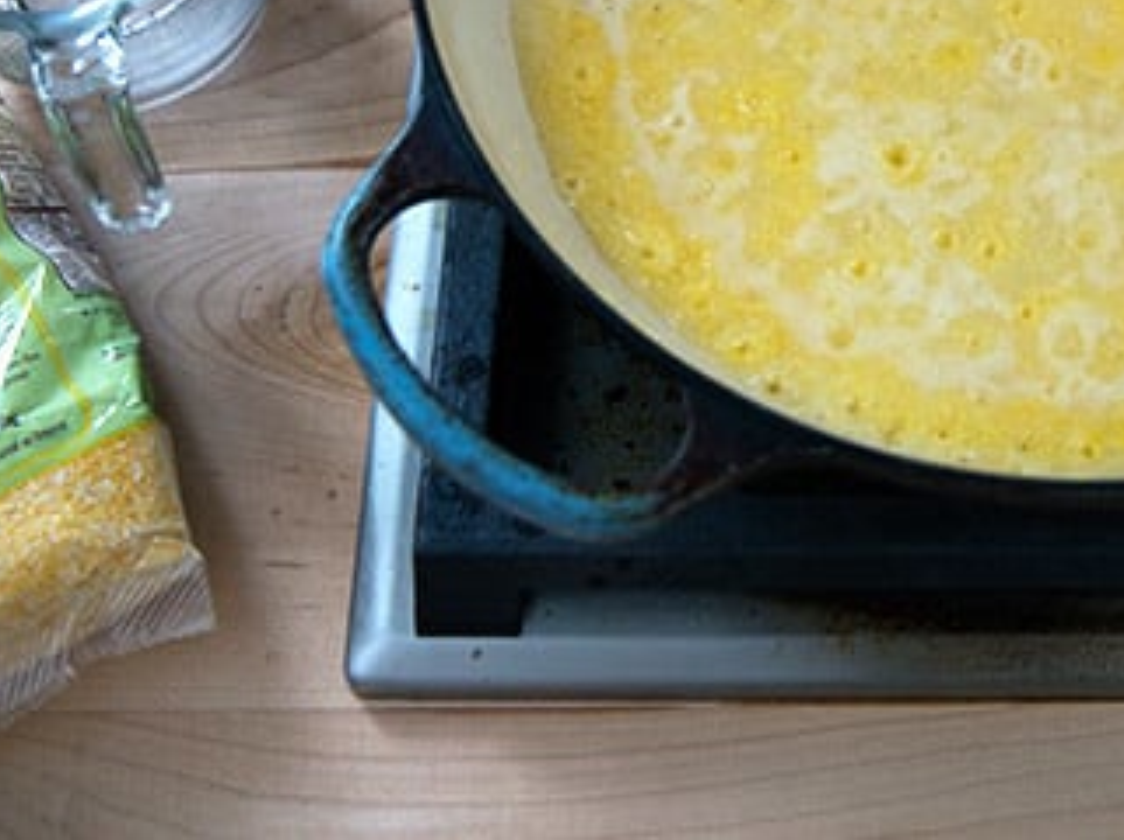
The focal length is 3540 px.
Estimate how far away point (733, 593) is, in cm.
91.5
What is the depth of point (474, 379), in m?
0.905
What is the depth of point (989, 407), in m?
0.905
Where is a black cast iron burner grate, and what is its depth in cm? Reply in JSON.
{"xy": [1003, 554], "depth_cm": 89.3}
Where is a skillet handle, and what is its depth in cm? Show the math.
Position in the image: (442, 421)
Endpoints: (348, 197), (628, 537)
Span in pixels = √((628 - 348)² + (537 - 197)²) = 440 px
True span ≈ 10.0 cm
Distance from the camera = focal length · true span / span in pixels = 3540 · 10.0 / 440 = 80.5 cm
